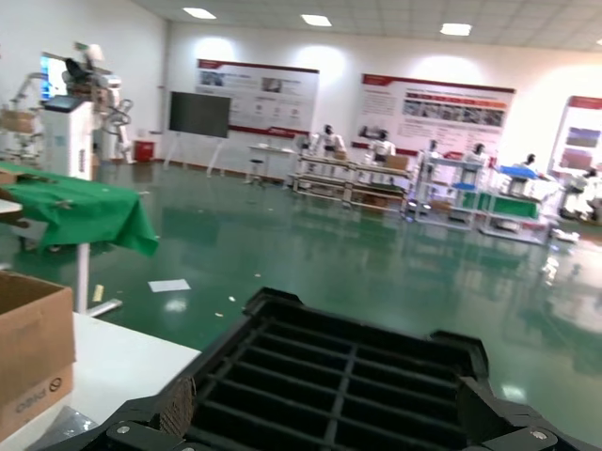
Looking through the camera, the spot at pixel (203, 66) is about 23 ft away.
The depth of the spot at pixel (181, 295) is 8 ft.
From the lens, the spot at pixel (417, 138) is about 20 ft away.
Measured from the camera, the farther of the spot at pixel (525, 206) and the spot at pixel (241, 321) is the spot at pixel (525, 206).
